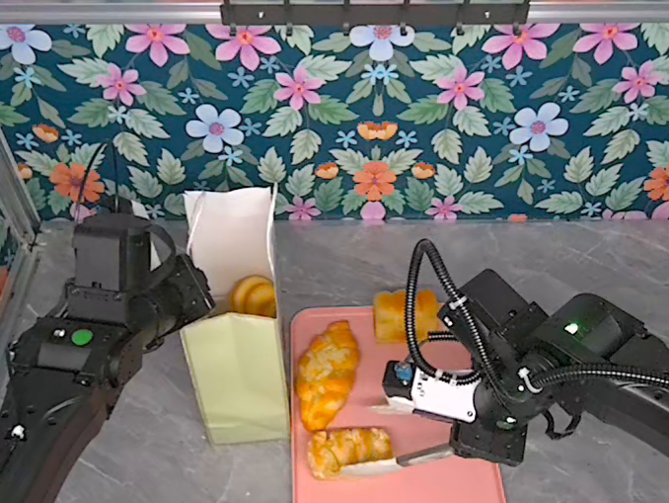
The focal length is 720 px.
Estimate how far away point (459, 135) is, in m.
1.14
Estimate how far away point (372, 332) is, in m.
1.06
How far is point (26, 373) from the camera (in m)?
0.54
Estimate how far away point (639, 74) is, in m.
1.05
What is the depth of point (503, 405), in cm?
64.6
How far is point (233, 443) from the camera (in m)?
0.98
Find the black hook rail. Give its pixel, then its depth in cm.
(287, 13), 93.4 cm
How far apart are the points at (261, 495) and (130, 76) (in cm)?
62.0
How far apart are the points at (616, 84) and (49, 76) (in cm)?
82.6
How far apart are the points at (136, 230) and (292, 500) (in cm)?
45.8
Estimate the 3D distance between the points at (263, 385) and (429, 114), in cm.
50.3
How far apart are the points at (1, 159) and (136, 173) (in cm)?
20.8
